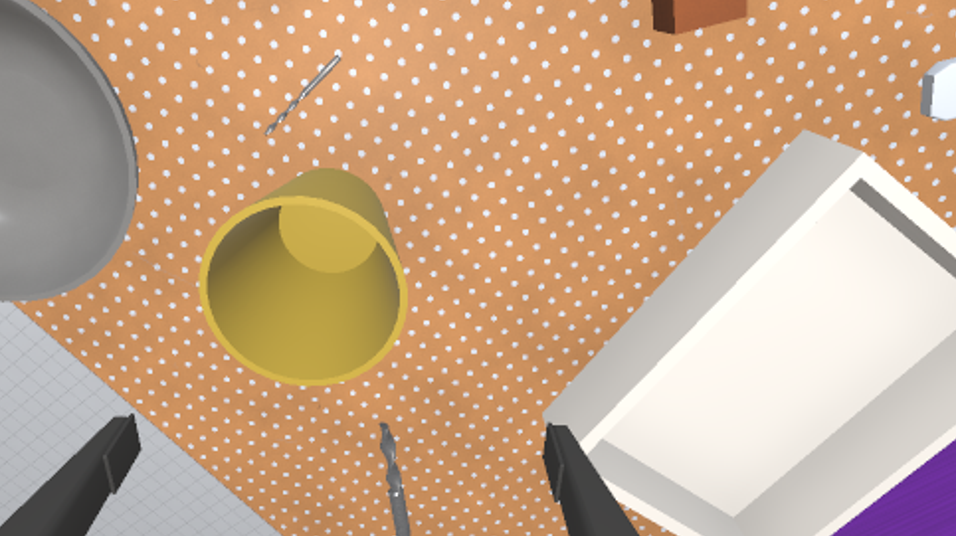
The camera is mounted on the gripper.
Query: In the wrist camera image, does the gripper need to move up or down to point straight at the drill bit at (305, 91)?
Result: Up.
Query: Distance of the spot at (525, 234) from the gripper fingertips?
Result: About 19.6 cm.
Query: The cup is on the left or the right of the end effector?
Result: Left.
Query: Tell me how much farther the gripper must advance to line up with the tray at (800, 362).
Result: About 17.8 cm.
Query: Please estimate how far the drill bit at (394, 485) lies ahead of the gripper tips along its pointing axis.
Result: About 17.4 cm.
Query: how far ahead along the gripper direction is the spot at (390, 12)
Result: About 18.2 cm.
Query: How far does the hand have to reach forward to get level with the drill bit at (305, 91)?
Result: About 17.9 cm.
